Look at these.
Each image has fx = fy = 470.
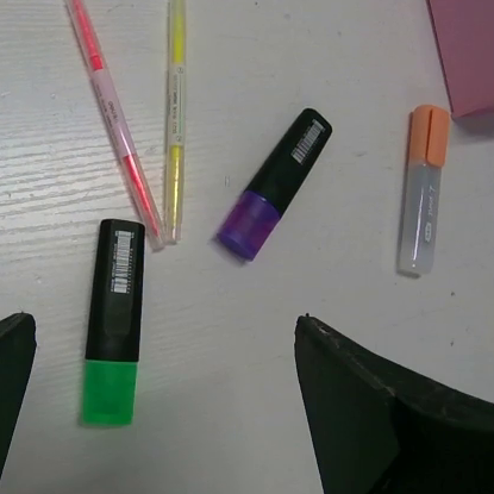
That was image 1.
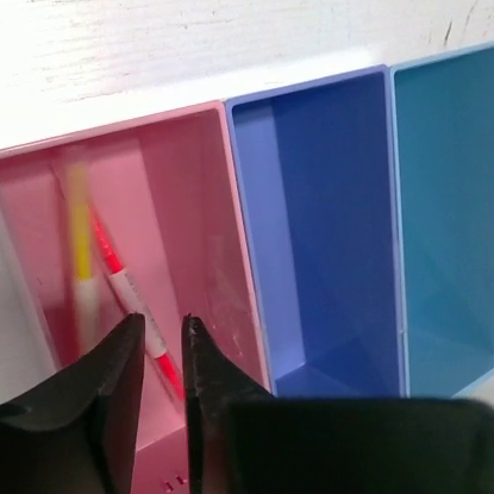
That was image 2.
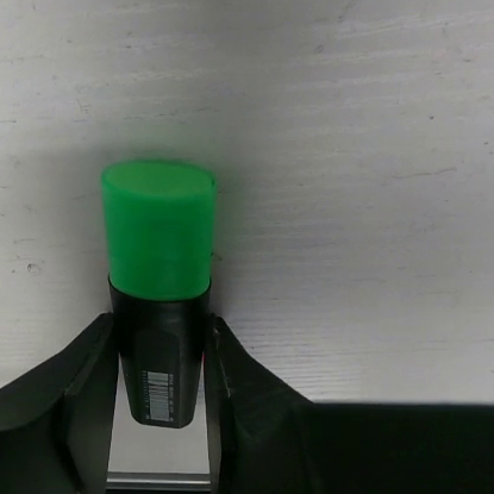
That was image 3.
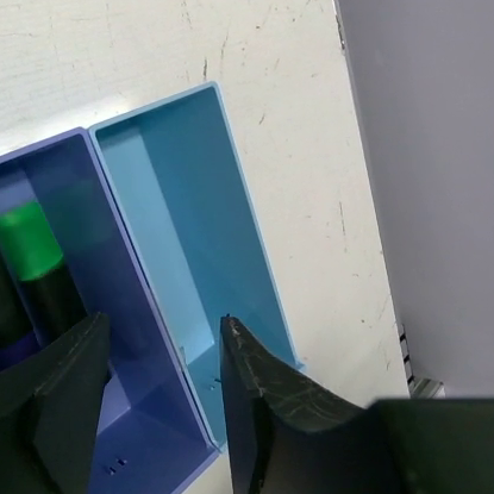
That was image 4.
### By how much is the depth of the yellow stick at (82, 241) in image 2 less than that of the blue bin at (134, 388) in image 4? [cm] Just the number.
6.3

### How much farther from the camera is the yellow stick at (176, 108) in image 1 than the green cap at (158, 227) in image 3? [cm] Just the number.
15.9

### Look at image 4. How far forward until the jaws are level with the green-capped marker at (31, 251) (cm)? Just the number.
6.6

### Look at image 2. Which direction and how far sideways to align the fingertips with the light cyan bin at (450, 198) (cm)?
right by 15.0

